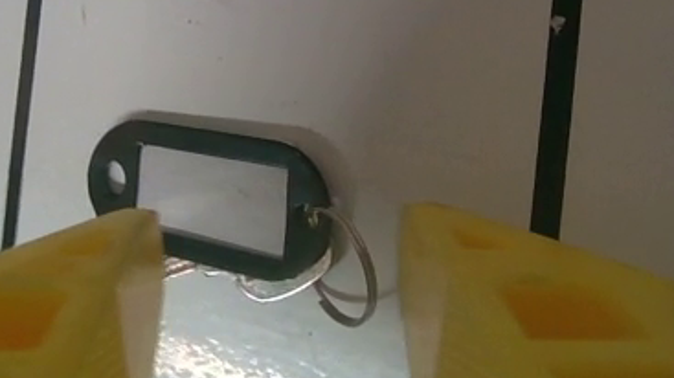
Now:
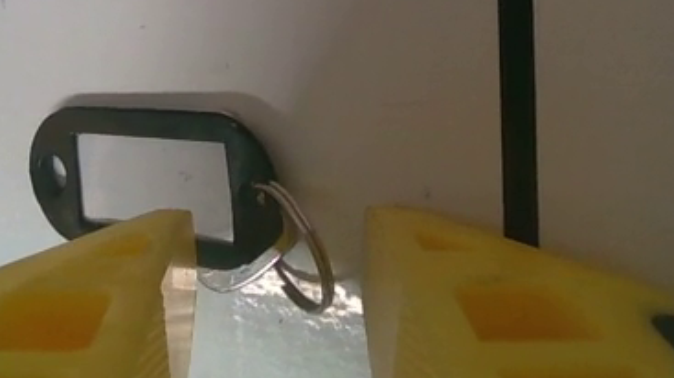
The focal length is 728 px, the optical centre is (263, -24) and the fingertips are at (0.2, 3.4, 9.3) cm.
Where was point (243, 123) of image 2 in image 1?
[305, 153]
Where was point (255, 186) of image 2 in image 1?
[309, 209]
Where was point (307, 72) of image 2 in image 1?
[369, 116]
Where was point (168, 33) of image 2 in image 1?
[243, 67]
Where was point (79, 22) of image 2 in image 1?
[159, 47]
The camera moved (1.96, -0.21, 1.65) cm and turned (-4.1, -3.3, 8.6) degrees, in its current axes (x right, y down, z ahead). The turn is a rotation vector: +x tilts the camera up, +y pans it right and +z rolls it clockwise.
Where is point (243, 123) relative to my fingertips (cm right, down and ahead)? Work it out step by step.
Match in image 1: (305, 153)
Lens distortion: small
With the camera's turn undone = (305, 153) rotated by (4.1, 3.3, -8.6) degrees = (368, 88)
Parallax in x = 368 - 243 = 125 px
Pixels from centre = 368 - 263 = 105 px
Depth = (focal length * move right - pixels from centre * move ahead) / parallax = (728 * 1.96 - 105 * 1.65) / 125 = (1426.88 - 173.25) / 125 = 1253.63 / 125 = 10.0 cm
Right of the camera = (x - centre x) * depth / focal length = (243 - 263) * 10.0 / 728 = -0.3 cm
Down from the camera = (y - centre y) * depth / focal length = (123 - (-24)) * 10.0 / 728 = 2.0 cm
Offset = (right, down, depth) - fingertips = (-0.3, 2.0, 10.0) - (0.2, 3.4, 9.3) = (-0.5, -1.4, 0.7) cm
If I closed now, would that point be between the fingertips? maybe
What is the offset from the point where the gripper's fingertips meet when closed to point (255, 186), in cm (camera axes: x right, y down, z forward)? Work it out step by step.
Match in image 1: (309, 209)
Lens distortion: small
With the camera's turn undone = (309, 209) rotated by (4.1, 3.3, -8.6) degrees = (380, 142)
Parallax in x = 380 - 255 = 125 px
Pixels from centre = 380 - 263 = 117 px
Depth = (focal length * move right - pixels from centre * move ahead) / parallax = (728 * 1.96 - 117 * 1.65) / 125 = (1426.88 - 193.05) / 125 = 1233.83 / 125 = 9.9 cm
Right of the camera = (x - centre x) * depth / focal length = (255 - 263) * 9.9 / 728 = -0.1 cm
Down from the camera = (y - centre y) * depth / focal length = (186 - (-24)) * 9.9 / 728 = 2.9 cm
Offset = (right, down, depth) - fingertips = (-0.1, 2.9, 9.9) - (0.2, 3.4, 9.3) = (-0.3, -0.5, 0.6) cm
If I closed now, would that point be between the fingertips? maybe
